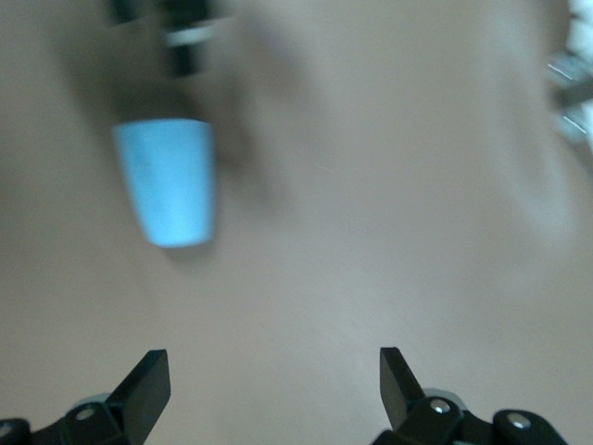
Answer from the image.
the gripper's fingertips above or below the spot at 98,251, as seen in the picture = below
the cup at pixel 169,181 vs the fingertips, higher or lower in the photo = higher
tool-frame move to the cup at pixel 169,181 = left by 101 millimetres, up by 79 millimetres, forward by 160 millimetres
